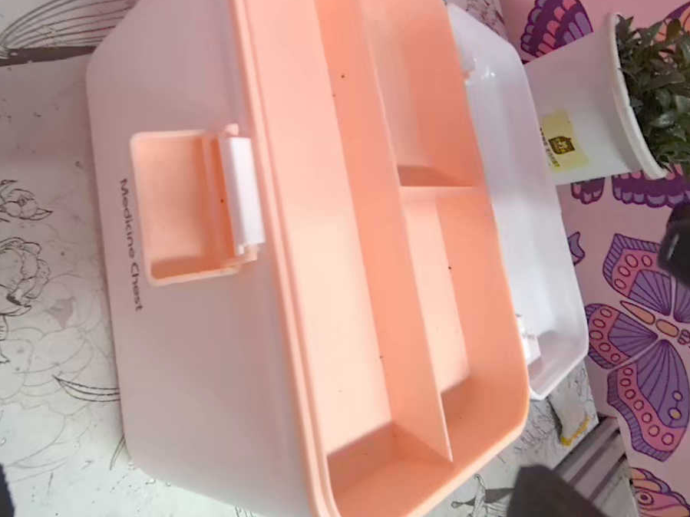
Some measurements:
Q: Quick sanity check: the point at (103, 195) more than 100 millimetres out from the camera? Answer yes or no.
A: yes
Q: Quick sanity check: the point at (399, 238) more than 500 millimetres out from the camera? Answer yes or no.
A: no
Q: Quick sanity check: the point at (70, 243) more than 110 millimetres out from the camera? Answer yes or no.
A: yes
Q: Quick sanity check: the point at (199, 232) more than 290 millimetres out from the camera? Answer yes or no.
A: no
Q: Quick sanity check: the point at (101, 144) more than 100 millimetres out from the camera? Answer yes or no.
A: yes
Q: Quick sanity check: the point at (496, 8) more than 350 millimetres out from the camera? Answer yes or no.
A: yes
